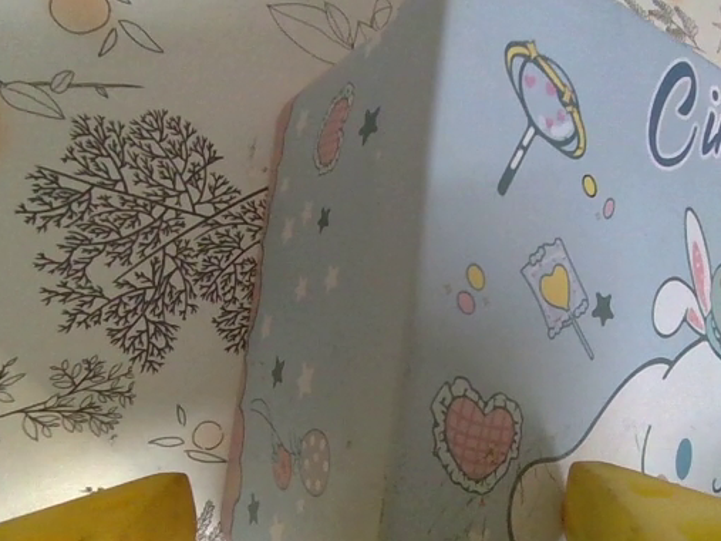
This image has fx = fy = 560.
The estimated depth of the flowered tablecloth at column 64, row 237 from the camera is 12.2 centimetres.
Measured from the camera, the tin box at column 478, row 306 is 8.8 centimetres away.
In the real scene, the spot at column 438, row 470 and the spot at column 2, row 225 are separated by 10.1 centimetres, point to point.
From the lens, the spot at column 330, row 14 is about 15.7 centimetres away.
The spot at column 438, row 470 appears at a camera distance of 8.2 centimetres.
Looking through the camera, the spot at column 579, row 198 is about 10.0 centimetres away.
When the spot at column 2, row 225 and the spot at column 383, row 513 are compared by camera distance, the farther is the spot at column 2, row 225.
